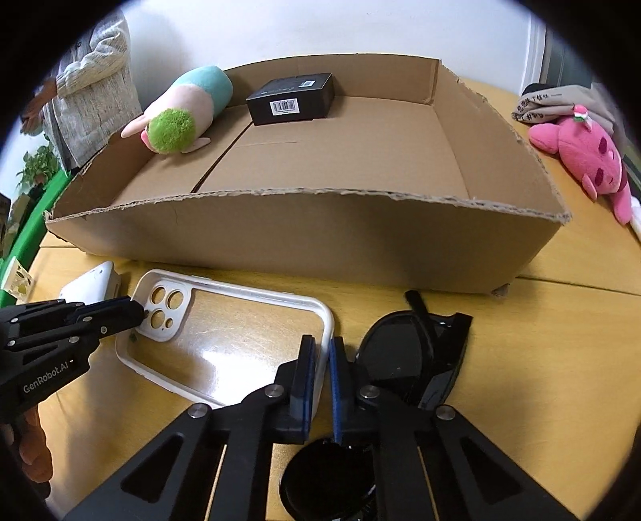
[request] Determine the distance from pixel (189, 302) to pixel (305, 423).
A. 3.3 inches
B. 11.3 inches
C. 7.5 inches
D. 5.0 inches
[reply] D
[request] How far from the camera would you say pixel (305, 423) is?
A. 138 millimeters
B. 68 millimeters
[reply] B
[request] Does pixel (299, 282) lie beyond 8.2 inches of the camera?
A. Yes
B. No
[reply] B
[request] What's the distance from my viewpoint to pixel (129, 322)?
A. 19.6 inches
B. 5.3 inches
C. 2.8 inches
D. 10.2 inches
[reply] B
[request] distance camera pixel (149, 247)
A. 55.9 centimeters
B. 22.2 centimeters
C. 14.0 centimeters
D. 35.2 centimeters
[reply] C
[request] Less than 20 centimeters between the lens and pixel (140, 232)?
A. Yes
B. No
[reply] A
